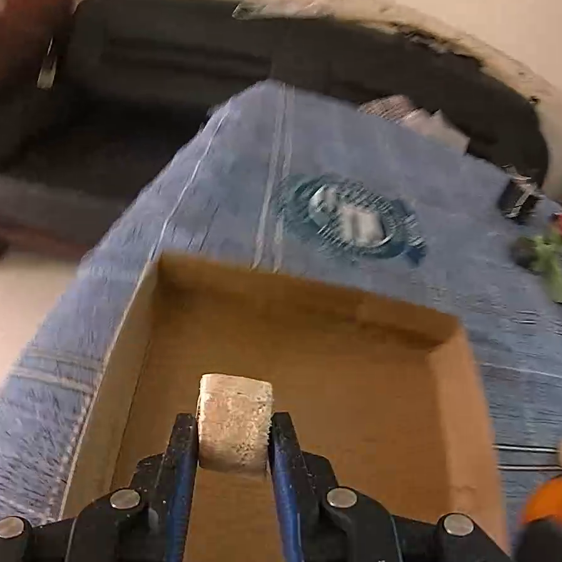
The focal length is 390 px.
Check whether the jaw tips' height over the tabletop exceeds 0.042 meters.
yep
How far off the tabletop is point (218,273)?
0.031 meters
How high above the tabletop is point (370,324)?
0.017 meters
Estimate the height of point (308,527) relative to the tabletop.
0.111 meters
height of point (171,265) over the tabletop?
0.032 meters
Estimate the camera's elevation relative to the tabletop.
0.189 meters
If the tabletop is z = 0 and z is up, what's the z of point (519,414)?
0.000 meters
